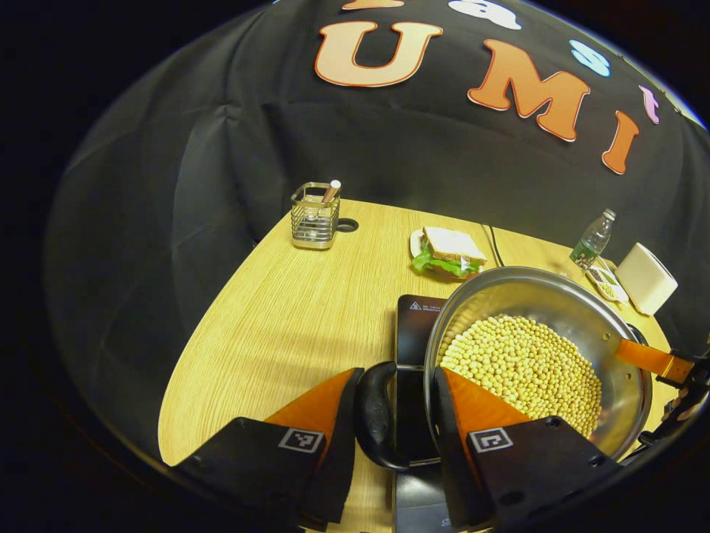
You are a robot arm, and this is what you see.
| camera range to the point at (442, 215) | 60.4 centimetres. |
| range delta the point at (525, 138) minus the point at (550, 277) | 24.1 centimetres. |
| camera range to the point at (492, 383) | 13.4 centimetres. |
| d(the point at (573, 262), the point at (550, 277)) | 35.0 centimetres. |
| depth to the point at (573, 262) | 34.8 centimetres. |
